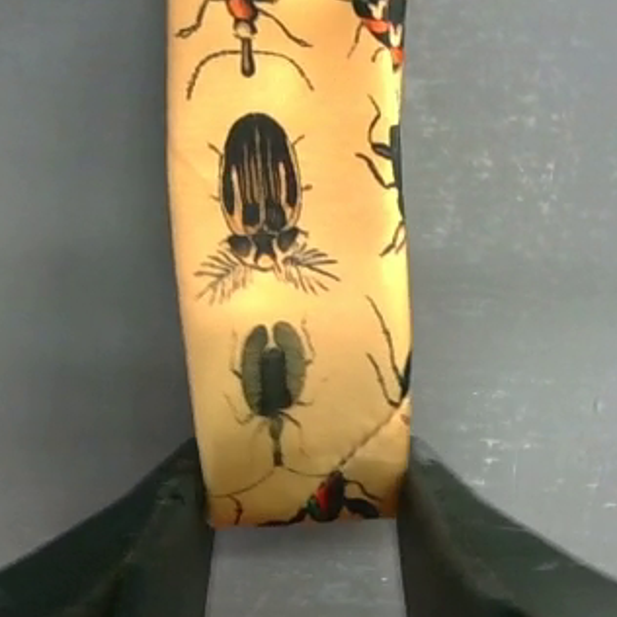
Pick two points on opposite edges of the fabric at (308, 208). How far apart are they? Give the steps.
Actual size ≈ 3.4 cm
Edge pixels: (172, 208), (403, 208)
Size in pixels = 403 - 172 = 231 px
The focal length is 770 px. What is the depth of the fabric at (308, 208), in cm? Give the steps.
Distance from the camera = focal length * actual size / size in pixels = 770 * 3.4 / 231 = 11.3 cm
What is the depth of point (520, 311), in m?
0.15
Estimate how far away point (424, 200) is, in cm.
14.0
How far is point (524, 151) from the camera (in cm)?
13.8
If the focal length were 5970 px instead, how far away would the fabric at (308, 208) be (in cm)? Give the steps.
Distance from the camera = focal length * actual size / size in pixels = 5970 * 3.4 / 231 = 87.9 cm
